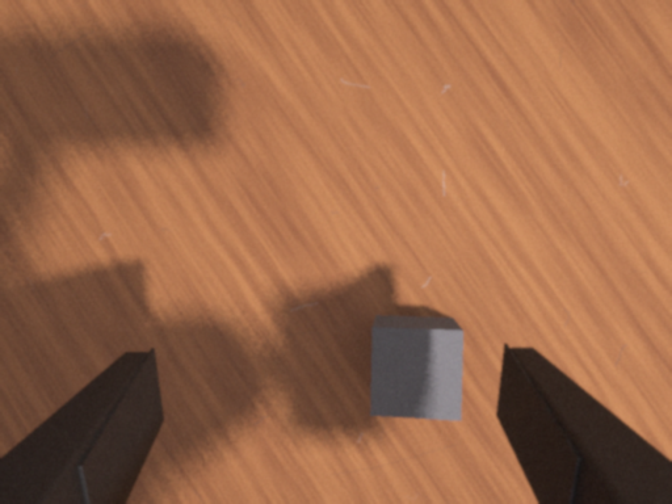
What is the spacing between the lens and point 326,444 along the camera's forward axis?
182 mm

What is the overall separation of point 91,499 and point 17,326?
0.145 meters

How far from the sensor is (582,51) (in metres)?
0.171

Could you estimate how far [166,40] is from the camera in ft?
0.611

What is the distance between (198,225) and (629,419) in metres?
0.156

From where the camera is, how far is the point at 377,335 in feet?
0.504

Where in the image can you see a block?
(416,368)

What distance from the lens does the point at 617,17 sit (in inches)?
6.67

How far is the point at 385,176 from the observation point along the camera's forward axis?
7.03 inches

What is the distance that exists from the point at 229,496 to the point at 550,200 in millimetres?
149

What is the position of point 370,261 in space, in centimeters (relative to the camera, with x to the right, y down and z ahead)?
(1.2, 0.3, 17.9)

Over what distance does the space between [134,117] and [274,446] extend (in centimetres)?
12.6

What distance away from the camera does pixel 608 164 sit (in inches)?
6.71

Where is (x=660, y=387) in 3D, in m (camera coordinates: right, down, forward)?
(0.104, 0.043, 0.170)

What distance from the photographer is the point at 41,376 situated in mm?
193
